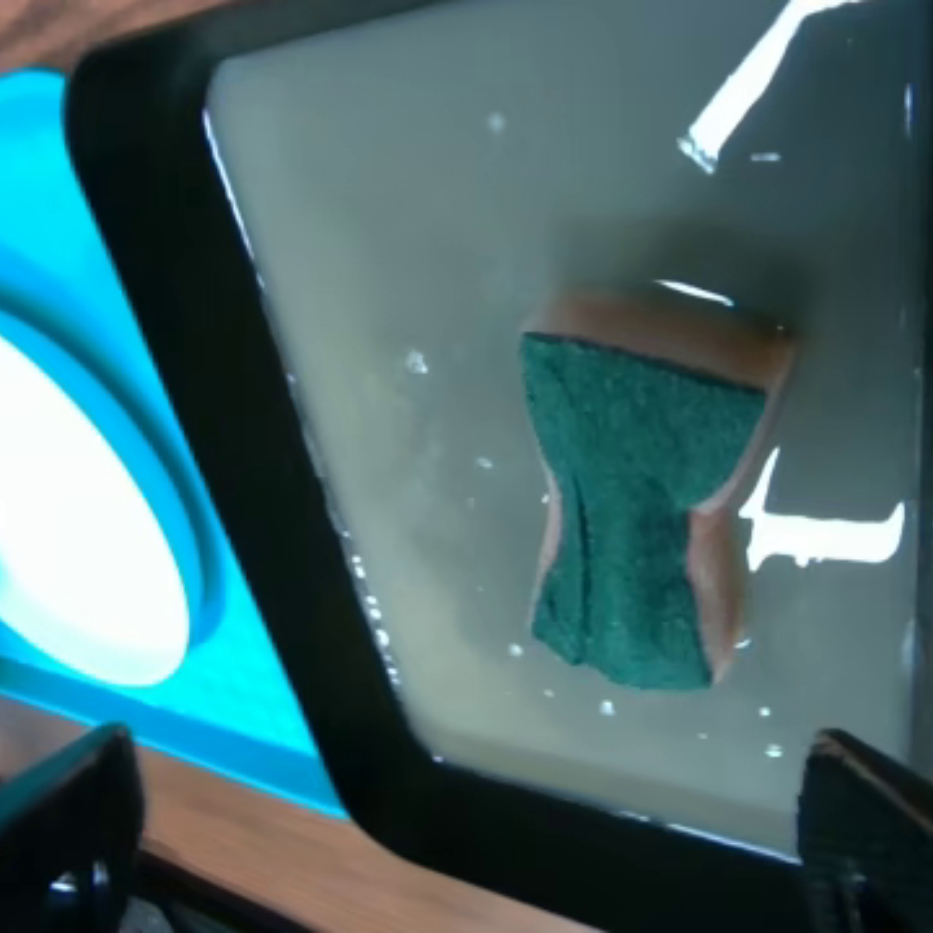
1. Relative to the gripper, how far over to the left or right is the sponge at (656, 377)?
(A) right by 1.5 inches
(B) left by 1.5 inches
(A) right by 1.5 inches
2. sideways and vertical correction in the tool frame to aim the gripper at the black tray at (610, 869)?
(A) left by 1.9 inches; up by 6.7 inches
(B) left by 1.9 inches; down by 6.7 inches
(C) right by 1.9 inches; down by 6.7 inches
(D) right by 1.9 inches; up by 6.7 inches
(C) right by 1.9 inches; down by 6.7 inches
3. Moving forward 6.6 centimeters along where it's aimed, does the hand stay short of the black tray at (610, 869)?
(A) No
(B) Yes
(B) Yes
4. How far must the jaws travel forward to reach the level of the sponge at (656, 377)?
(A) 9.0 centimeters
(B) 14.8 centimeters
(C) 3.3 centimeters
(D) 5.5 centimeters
(A) 9.0 centimeters
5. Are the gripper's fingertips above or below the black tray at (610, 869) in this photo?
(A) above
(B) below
(A) above
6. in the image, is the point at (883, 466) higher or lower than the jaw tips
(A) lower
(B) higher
(B) higher
